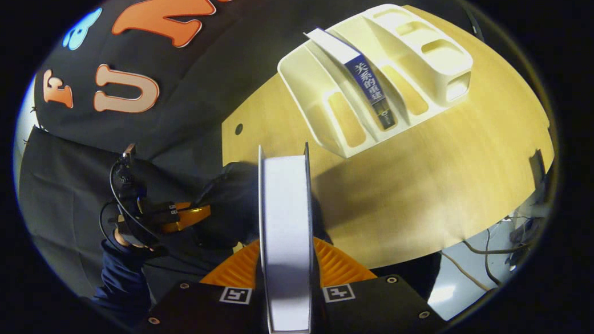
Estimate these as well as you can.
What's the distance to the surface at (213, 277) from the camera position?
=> Roughly 76 mm from the viewpoint.
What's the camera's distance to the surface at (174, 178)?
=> Around 910 mm.
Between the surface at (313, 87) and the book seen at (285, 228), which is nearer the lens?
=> The book seen at (285, 228) is nearer.
